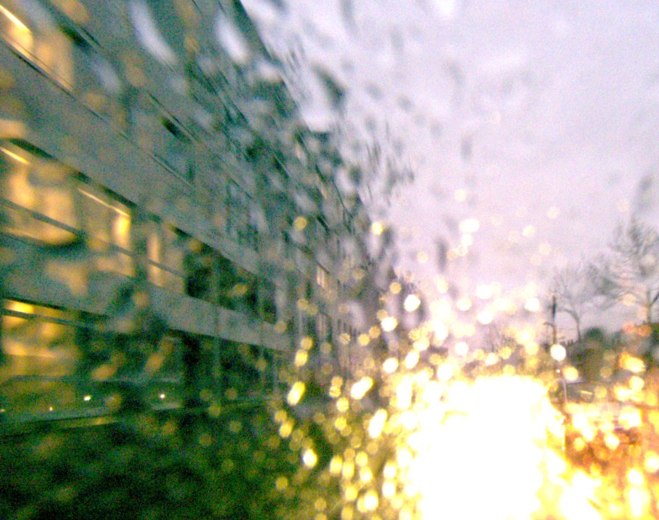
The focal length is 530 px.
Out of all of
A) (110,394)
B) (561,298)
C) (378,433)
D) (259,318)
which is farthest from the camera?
(561,298)

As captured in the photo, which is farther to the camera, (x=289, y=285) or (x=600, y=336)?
(x=289, y=285)

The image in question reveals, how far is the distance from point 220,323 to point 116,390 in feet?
22.4

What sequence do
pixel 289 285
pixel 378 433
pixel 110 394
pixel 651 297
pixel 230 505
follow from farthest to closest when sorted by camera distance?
pixel 289 285, pixel 651 297, pixel 110 394, pixel 378 433, pixel 230 505

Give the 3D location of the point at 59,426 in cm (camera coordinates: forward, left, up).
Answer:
(1404, 638, -415)

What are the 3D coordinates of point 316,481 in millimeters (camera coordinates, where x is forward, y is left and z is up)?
(7932, 215, -3381)

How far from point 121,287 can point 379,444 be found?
9037 mm

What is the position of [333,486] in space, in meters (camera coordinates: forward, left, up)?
(7.64, -0.04, -3.35)

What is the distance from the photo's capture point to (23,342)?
15454 millimetres

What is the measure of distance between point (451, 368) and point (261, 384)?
90.1 feet

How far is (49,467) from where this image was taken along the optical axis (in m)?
9.07

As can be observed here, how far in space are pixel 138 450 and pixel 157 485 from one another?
3.90 metres

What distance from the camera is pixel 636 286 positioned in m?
22.3

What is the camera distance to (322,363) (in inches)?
1591

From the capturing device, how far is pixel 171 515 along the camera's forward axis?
5.76 m

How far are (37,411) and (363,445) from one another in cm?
756

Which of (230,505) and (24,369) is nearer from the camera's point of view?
(230,505)

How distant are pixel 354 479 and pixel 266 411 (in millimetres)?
14880

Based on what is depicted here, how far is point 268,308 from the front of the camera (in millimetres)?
32545

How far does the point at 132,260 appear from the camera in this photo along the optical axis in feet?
59.0

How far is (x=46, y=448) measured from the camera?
11.4 metres

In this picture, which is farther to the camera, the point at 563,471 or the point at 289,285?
the point at 289,285

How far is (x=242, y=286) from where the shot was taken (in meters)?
32.4
